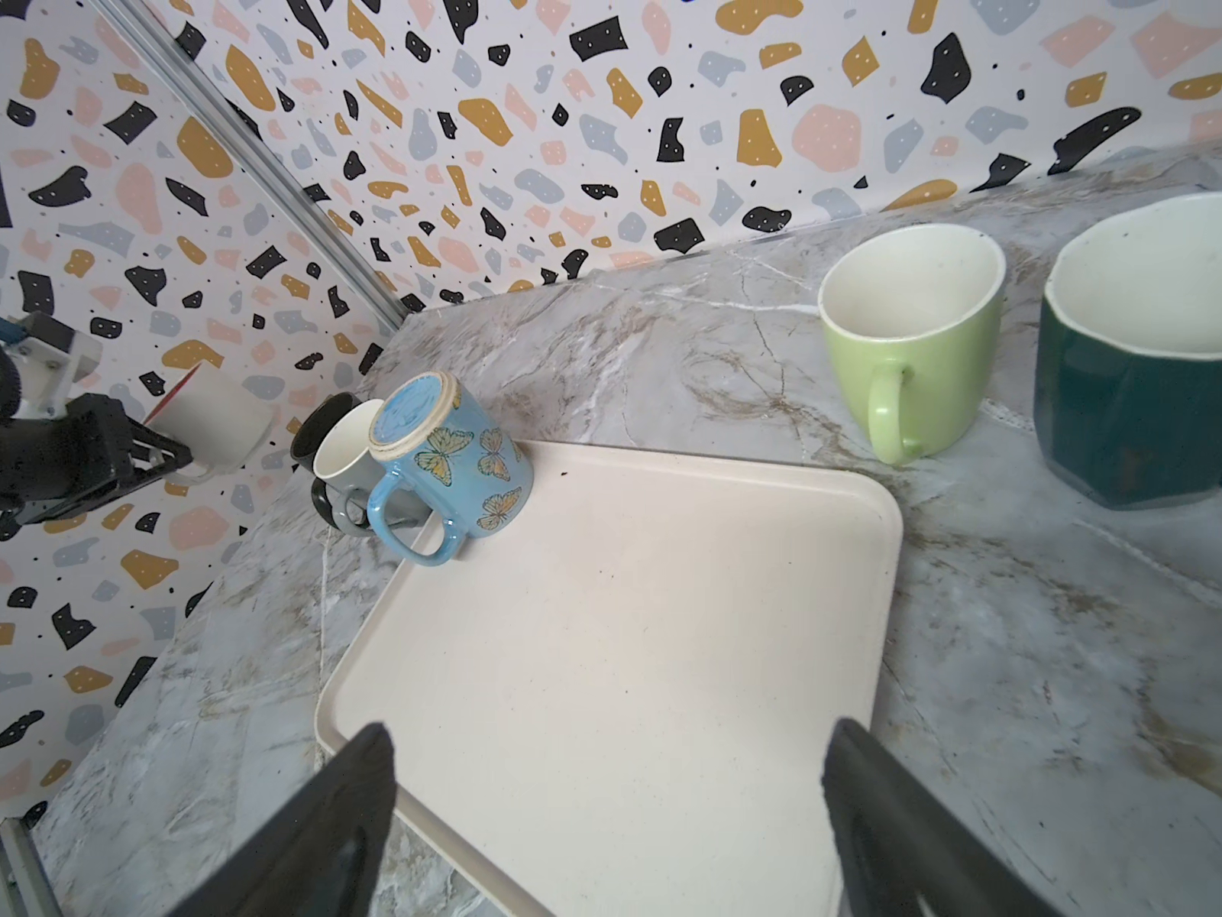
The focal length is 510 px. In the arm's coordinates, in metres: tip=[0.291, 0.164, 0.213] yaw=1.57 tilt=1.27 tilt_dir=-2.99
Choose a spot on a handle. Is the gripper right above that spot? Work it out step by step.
Handle: at (898, 450)
Going straight down, the gripper lands at: (812, 892)
Error right in the image ~ 0.091 m
Error up in the image ~ 0.143 m
Image right, in the arm's axes = (cos(yaw), sin(yaw)) = (cos(1.57), sin(1.57)) = (0.001, 1.000)
Image up, in the arm's axes = (-sin(yaw), cos(yaw)) = (-1.000, 0.001)
Move = error right * image right + error up * image up = 0.091 * (0.001, 1.000) + 0.143 * (-1.000, 0.001) = (-0.143, 0.091) m
Goal = tip + move = (0.291, 0.164) + (-0.143, 0.091) = (0.148, 0.255) m
Length of the move = sqrt((-0.143)**2 + 0.091**2) = 0.169 m
Lined up (within 0.02 m)? 0.169 >= 0.02, so no
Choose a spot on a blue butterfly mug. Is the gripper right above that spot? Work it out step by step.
Blue butterfly mug: at (440, 444)
Going straight down, the gripper lands at: (812, 892)
Error right in the image ~ -0.184 m
Error up in the image ~ 0.238 m
Image right, in the arm's axes = (cos(yaw), sin(yaw)) = (cos(1.57), sin(1.57)) = (0.001, 1.000)
Image up, in the arm's axes = (-sin(yaw), cos(yaw)) = (-1.000, 0.001)
Move = error right * image right + error up * image up = -0.184 * (0.001, 1.000) + 0.238 * (-1.000, 0.001) = (-0.238, -0.184) m
Goal = tip + move = (0.291, 0.164) + (-0.238, -0.184) = (0.053, -0.020) m
Length of the move = sqrt((-0.238)**2 + (-0.184)**2) = 0.301 m
Lined up (within 0.02 m)? 0.301 >= 0.02, so no
